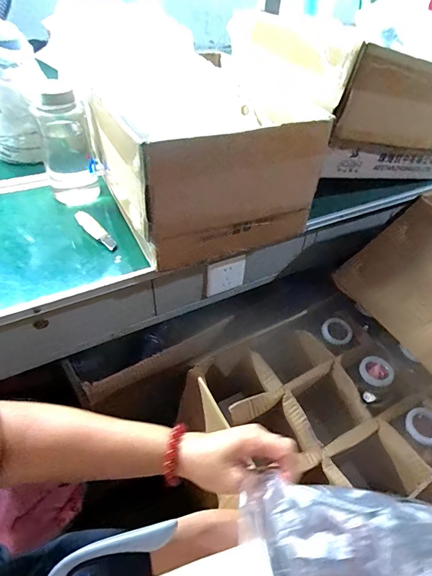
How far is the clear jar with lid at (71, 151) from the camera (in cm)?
67.5
